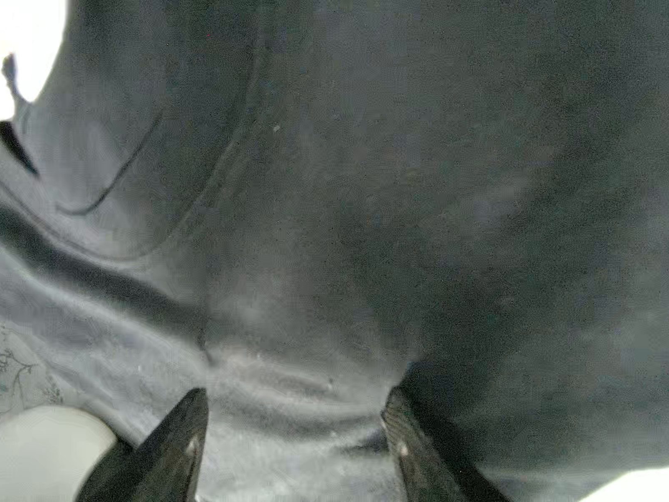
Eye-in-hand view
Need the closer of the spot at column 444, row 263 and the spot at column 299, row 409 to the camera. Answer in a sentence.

Measured from the camera, the closer of the spot at column 444, row 263 and the spot at column 299, row 409 is the spot at column 444, row 263.

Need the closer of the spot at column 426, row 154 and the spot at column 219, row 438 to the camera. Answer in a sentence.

Measured from the camera, the closer of the spot at column 426, row 154 and the spot at column 219, row 438 is the spot at column 426, row 154.

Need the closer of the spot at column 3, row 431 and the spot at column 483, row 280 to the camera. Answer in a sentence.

Measured from the camera, the closer of the spot at column 3, row 431 and the spot at column 483, row 280 is the spot at column 483, row 280.

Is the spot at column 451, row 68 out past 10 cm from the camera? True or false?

false

